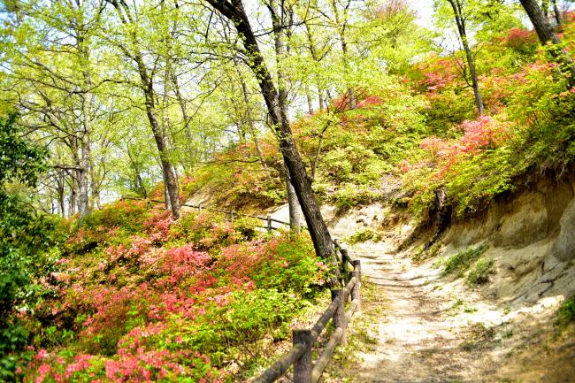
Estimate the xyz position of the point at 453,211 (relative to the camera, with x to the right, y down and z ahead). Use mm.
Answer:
(5683, 697, 11422)

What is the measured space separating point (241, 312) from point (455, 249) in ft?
23.4

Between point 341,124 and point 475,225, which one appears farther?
point 341,124

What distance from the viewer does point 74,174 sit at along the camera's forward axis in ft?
101

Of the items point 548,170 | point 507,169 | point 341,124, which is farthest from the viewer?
point 341,124

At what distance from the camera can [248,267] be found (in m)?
9.43

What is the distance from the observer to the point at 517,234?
25.0 ft

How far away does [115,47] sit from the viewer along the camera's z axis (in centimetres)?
1209

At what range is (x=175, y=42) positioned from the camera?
8984 mm

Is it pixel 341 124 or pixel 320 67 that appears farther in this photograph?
pixel 341 124

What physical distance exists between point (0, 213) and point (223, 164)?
779 cm

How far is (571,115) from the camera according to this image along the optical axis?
675cm

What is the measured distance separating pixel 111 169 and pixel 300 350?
36.9m

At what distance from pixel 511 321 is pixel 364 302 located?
362cm

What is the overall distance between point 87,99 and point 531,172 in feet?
67.5

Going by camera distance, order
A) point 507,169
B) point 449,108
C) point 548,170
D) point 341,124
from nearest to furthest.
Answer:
point 548,170 < point 507,169 < point 341,124 < point 449,108

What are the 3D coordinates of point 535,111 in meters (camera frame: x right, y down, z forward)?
(6.11, -1.96, 8.21)

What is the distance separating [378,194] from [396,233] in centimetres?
357

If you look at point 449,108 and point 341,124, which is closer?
point 341,124

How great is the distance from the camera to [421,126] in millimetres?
11656

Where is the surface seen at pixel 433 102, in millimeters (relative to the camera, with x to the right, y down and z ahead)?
(9167, -5594, 20875)

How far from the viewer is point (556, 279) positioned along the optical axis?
5.29 meters

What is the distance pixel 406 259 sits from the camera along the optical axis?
12836 mm
